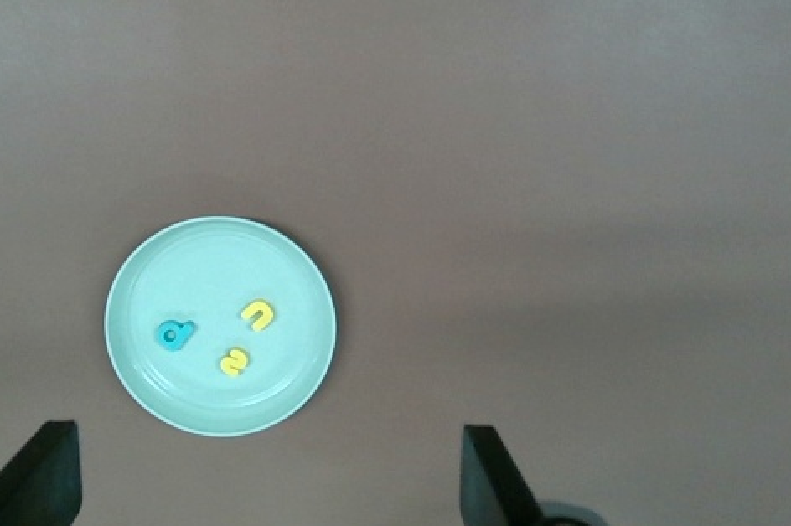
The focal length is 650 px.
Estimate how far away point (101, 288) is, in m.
0.58
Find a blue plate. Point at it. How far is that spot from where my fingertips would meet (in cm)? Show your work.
Where the fingertips would meet: at (276, 439), depth ≈ 16.4 cm
Blue plate: at (220, 364), depth ≈ 58.1 cm
Forward = object depth - fingertip depth = 58.1 - 16.4 = 41.7 cm
Right of the fingertips ≈ -7.8 cm
Down from the fingertips ≈ 8.4 cm
Total distance = √(forward² + right² + down²) = √(41.7² + (-7.8)² + 8.4²) = 43.2 cm
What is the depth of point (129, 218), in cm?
56.8
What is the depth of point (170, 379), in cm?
58.1
